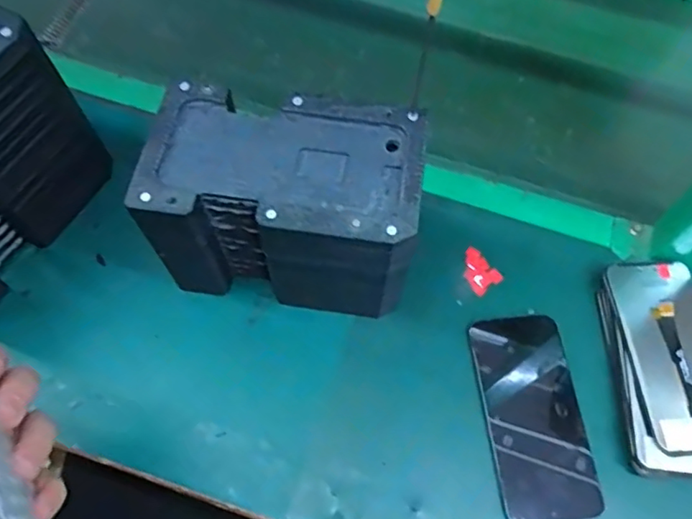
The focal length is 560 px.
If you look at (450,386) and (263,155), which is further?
(450,386)

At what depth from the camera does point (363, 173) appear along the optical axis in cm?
38.8

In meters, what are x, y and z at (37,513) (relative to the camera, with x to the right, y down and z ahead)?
(-0.153, 0.126, 0.284)

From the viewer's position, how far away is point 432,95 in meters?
0.59

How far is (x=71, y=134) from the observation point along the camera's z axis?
464 millimetres

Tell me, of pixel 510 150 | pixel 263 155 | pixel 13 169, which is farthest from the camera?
pixel 510 150

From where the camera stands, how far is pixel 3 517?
0.777 feet

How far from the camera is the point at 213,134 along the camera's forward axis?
0.40m

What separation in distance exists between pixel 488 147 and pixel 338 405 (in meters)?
0.31

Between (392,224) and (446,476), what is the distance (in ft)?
0.66

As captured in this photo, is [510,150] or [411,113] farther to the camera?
[510,150]

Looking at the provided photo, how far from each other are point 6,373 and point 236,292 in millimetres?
211

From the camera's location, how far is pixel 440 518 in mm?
413

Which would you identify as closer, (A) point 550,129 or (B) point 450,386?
(B) point 450,386

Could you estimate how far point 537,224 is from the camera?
535 millimetres

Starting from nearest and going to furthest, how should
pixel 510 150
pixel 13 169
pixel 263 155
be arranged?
pixel 263 155, pixel 13 169, pixel 510 150

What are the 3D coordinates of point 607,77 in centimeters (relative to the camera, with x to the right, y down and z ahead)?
(31.8, -22.1, 67.4)

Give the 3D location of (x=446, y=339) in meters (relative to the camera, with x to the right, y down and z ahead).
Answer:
(0.085, 0.067, 0.470)

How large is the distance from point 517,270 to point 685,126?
295 mm

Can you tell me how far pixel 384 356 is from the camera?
46.8cm

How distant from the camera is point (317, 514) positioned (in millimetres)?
417

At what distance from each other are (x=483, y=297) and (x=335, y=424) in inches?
6.61

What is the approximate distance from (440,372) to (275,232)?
0.615 ft
